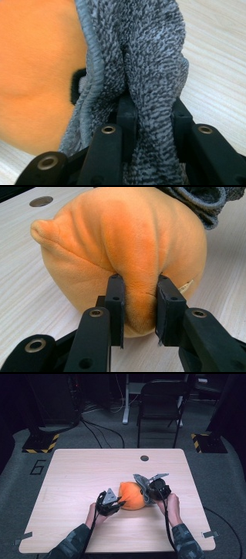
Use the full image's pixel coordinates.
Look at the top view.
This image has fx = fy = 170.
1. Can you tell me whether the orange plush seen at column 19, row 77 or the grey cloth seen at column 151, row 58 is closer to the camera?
the grey cloth
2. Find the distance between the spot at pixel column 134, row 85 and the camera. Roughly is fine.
about 8 cm
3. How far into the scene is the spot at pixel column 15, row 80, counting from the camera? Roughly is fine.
about 12 cm
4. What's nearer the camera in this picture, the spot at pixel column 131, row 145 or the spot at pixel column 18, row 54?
the spot at pixel column 131, row 145
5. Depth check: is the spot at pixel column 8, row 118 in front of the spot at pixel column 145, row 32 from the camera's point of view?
no
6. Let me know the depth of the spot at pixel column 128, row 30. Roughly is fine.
about 8 cm
